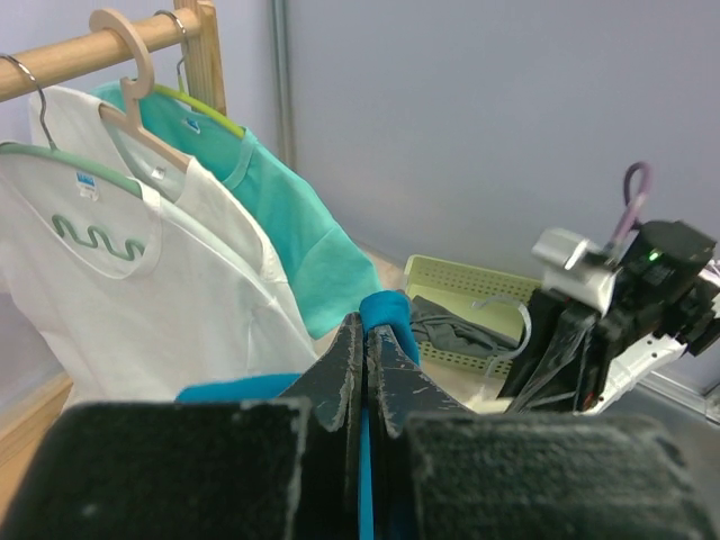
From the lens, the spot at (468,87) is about 75.9 cm away.
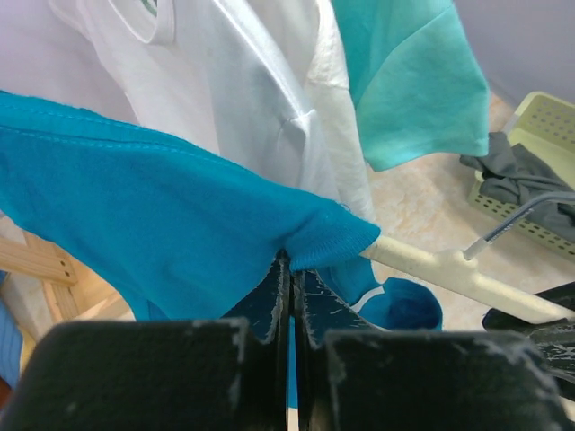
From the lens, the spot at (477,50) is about 72.6 cm away.
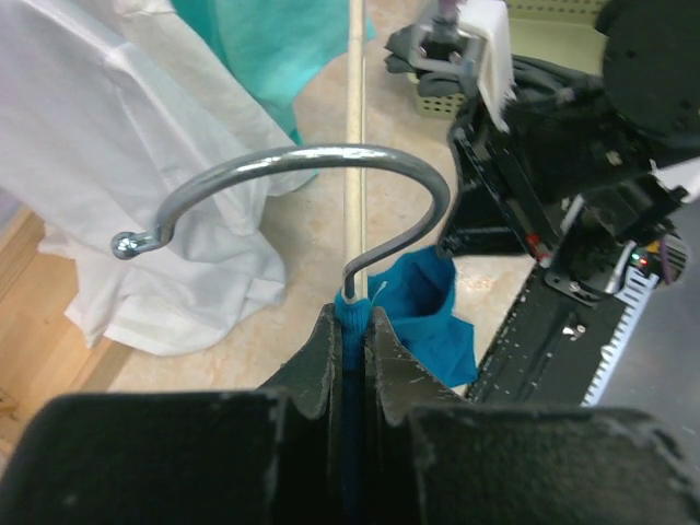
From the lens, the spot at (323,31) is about 34.0 cm away.
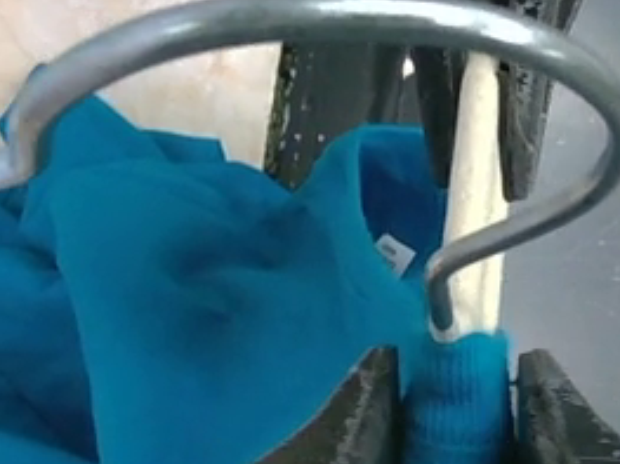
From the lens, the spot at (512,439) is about 12.8 cm away.
